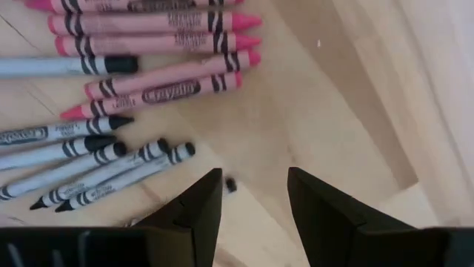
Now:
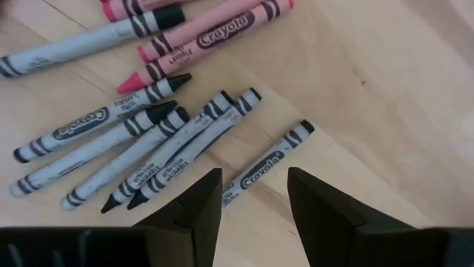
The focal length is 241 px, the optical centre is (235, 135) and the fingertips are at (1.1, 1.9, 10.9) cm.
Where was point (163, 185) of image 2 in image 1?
[90, 202]
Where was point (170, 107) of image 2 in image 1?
[108, 142]
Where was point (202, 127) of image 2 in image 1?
[134, 165]
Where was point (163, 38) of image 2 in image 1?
[110, 84]
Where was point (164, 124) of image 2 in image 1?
[98, 154]
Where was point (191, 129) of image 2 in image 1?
[123, 164]
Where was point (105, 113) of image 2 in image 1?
[44, 134]
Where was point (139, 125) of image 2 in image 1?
[75, 150]
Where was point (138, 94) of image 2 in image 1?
[79, 125]
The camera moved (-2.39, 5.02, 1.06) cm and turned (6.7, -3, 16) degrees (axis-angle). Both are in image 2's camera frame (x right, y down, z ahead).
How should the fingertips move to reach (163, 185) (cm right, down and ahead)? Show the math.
Match in image 1: (90, 202)
Lens distortion: small
Without the rotation = (90, 202) rotated by (-6.7, 3, -16) degrees = (128, 268)
Parallax in y = 268 − 185 = 83 px
Pixels from centre = 268 − 135 = 133 px
Depth = (focal length × move down − pixels from centre × move ahead) ÷ parallax = (241 × 5.02 − 133 × 1.06) ÷ 83 = (1209.82 − 140.98) ÷ 83 = 1068.84 ÷ 83 = 12.9 cm
Right of the camera = (x − centre x) × depth ÷ focal length = (163 − 235) × 12.9 ÷ 241 = -3.9 cm
Down from the camera = (y − centre y) × depth ÷ focal length = (185 − 135) × 12.9 ÷ 241 = 2.7 cm
From the fingertips = (right, down, depth) − fingertips = (-3.9, 2.7, 12.9) − (1.1, 1.9, 10.9) = (-5.0, 0.8, 2.0) cm
If I closed now, would that point be between the fingertips? no
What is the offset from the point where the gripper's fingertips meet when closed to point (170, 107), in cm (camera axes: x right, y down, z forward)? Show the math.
Match in image 1: (108, 142)
Lens distortion: small
Without the rotation = (108, 142) rotated by (-6.7, 3, -16) degrees = (132, 203)
Parallax in y = 203 − 107 = 96 px
Pixels from centre = 203 − 135 = 68 px
Depth = (focal length × move down − pixels from centre × move ahead) ÷ parallax = (241 × 5.02 − 68 × 1.06) ÷ 96 = (1209.82 − 72.08) ÷ 96 = 1137.74 ÷ 96 = 11.9 cm
Right of the camera = (x − centre x) × depth ÷ focal length = (170 − 235) × 11.9 ÷ 241 = -3.2 cm
Down from the camera = (y − centre y) × depth ÷ focal length = (107 − 135) × 11.9 ÷ 241 = -1.4 cm
From the fingertips = (right, down, depth) − fingertips = (-3.2, -1.4, 11.9) − (1.1, 1.9, 10.9) = (-4.3, -3.3, 1.0) cm
If I closed now, would that point be between the fingertips? no
